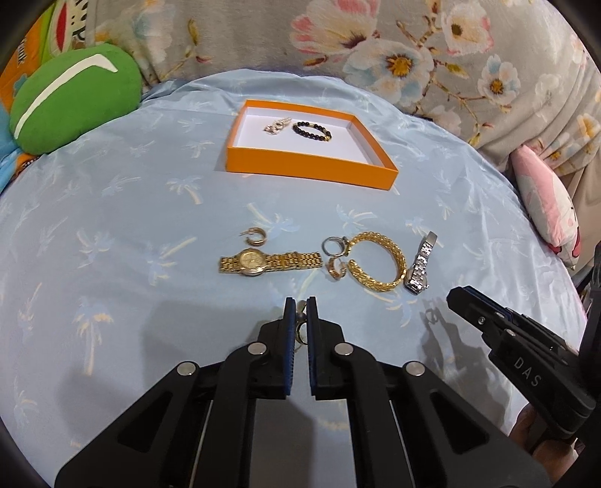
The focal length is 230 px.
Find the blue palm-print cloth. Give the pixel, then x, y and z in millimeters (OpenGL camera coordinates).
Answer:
(113, 225), at (-172, 17, -160)

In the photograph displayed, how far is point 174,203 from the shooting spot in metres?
0.194

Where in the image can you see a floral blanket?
(413, 56)

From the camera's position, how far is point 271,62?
1.332 ft

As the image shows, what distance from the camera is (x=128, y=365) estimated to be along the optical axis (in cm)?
9.8

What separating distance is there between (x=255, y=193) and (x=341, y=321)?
0.148m

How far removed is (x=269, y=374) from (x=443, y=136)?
65.2 cm

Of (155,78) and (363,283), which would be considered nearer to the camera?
(363,283)

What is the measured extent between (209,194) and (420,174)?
33.1cm

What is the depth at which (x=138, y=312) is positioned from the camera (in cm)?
12.2

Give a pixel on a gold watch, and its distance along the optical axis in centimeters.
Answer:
(269, 262), 16.9 centimeters

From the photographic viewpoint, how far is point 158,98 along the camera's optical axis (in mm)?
374

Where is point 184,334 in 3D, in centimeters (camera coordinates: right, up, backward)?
(-7.2, -5.6, -12.3)

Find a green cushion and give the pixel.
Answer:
[75,94]

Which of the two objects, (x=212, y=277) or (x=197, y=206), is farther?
(x=197, y=206)

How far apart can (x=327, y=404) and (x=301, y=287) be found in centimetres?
8.4

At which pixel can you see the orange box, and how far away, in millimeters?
(312, 167), 249 millimeters

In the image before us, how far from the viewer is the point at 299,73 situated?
429 mm

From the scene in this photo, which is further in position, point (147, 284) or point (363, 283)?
point (363, 283)

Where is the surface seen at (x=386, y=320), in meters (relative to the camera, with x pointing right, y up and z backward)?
(0.065, -0.058, -0.160)

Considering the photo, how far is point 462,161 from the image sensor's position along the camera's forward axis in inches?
15.83

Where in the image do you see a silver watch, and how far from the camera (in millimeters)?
(421,265), 197 millimeters

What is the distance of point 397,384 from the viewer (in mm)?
61
